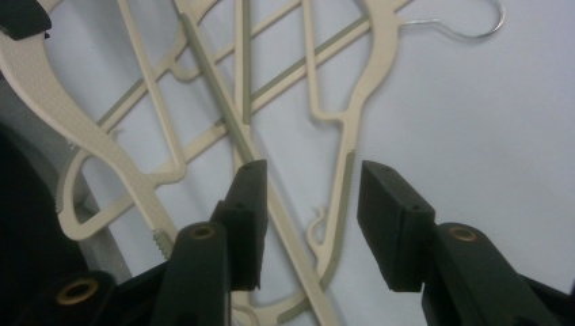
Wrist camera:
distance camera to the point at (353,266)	19.2 centimeters
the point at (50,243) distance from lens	24.5 centimeters
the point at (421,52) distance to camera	22.7 centimeters
